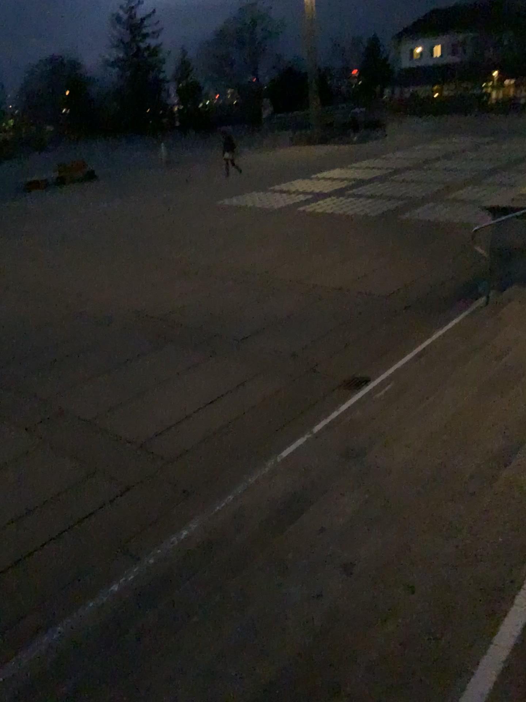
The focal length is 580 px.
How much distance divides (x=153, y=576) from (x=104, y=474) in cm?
144

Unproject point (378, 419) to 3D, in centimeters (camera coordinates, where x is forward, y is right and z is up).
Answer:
(414, 82, -54)

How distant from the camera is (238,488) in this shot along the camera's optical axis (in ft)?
13.2

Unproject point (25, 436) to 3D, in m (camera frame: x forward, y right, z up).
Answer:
(4.97, -2.02, -0.79)

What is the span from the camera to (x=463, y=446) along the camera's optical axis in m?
3.09

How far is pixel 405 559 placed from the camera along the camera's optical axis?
2.31 meters

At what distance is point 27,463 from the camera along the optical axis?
4.66 m

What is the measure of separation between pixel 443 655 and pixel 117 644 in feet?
5.03

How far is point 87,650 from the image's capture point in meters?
2.69

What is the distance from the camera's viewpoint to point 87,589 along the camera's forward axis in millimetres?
3334

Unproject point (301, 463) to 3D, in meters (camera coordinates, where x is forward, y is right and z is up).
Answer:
(3.93, 0.27, -0.81)

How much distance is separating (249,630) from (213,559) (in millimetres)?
809

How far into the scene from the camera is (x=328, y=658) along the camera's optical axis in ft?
6.38

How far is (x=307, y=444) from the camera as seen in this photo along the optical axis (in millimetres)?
4258

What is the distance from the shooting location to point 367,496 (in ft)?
9.95

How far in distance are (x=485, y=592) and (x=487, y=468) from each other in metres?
0.88

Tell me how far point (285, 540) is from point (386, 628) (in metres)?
1.03
